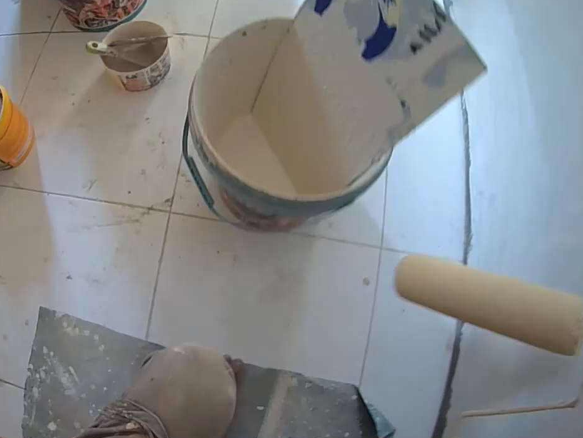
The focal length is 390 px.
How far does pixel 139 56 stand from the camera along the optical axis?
880 mm

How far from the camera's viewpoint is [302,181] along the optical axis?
785 mm

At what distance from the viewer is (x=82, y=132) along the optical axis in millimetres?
858

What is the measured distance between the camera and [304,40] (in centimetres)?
57.8

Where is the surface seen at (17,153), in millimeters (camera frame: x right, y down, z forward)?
(-676, -175, 777)

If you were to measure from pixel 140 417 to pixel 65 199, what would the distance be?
27.09 inches

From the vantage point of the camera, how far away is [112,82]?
0.889 metres

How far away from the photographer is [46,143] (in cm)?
83.5

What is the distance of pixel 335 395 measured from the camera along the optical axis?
2.723ft

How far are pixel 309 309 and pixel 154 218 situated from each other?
16.29 inches

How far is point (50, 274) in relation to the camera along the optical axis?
2.565 feet

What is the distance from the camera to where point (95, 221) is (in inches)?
32.16

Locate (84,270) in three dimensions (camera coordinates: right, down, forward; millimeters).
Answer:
(-481, 120, 802)

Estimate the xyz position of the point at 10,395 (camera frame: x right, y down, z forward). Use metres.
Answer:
(-0.687, 0.451, 0.700)

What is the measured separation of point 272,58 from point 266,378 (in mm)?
670
